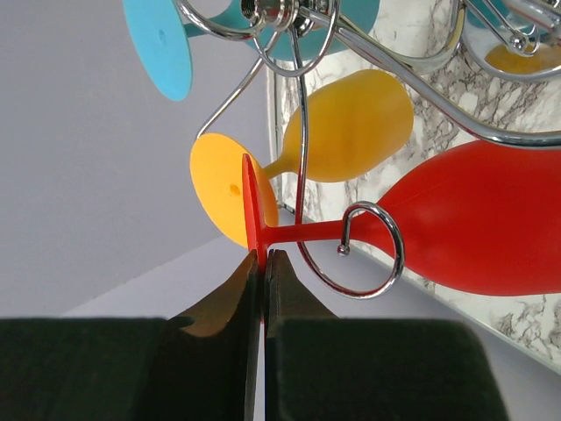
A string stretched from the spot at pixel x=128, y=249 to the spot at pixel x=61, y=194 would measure 15.3 centimeters.
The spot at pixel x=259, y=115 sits 69.8 centimeters from the camera.
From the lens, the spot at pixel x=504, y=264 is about 14.0 centimeters away.
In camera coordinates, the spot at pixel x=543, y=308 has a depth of 41.7 centimeters.
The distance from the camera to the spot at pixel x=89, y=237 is 56.9 centimeters.
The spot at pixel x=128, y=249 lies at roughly 62.4 centimeters from the camera.
